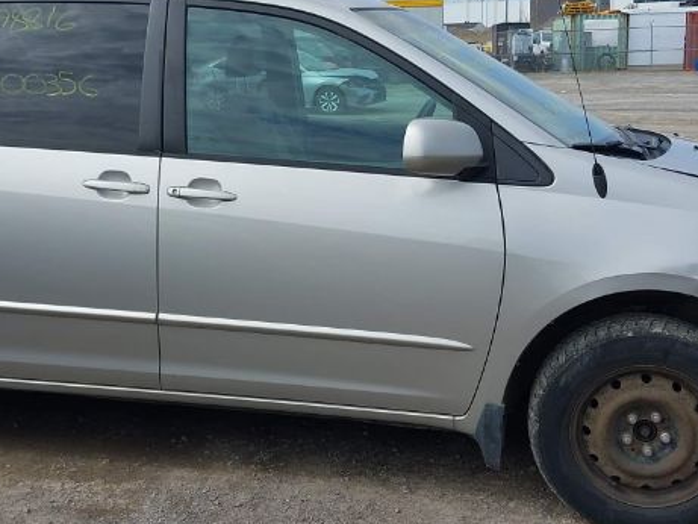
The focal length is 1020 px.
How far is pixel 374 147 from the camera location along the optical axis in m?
3.34

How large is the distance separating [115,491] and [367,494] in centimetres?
88

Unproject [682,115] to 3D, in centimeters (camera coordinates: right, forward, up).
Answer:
(572, 1782, 253)

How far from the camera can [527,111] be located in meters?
3.52

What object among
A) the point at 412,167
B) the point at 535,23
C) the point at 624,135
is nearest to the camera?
the point at 412,167

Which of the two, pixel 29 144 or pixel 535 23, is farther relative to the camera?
pixel 535 23

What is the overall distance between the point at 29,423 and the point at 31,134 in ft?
4.31

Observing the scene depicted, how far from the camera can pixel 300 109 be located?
347cm

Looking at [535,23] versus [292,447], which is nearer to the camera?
[292,447]

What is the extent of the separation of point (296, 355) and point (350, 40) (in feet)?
3.55

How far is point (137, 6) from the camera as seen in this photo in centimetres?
356

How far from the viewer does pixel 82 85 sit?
3.53 metres

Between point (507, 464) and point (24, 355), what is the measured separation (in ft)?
5.94

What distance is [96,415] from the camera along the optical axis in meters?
4.25

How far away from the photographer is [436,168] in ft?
10.4

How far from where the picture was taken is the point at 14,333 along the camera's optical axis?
11.8 feet

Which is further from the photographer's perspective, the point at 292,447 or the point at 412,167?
the point at 292,447

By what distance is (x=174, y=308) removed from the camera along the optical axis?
342 cm

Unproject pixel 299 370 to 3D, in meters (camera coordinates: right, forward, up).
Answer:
(-0.17, 3.44, -0.36)

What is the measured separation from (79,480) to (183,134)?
1.31 meters

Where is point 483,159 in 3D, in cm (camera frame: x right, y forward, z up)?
(42, 324, 32)

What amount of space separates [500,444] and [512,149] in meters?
0.96

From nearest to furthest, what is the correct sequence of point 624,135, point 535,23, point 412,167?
point 412,167
point 624,135
point 535,23
